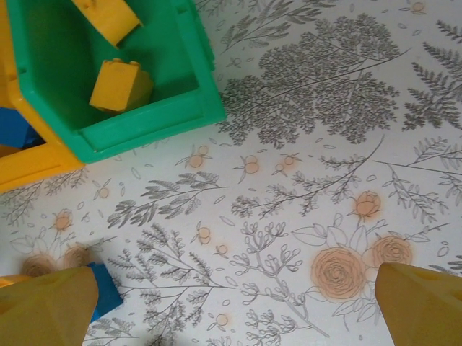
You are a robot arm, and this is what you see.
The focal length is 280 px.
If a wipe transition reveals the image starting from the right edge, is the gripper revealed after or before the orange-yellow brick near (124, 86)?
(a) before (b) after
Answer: (a)
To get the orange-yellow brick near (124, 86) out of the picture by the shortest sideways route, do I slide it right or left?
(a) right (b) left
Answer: (b)
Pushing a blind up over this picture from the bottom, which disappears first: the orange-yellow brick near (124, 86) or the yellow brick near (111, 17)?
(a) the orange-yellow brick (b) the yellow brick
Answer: (a)
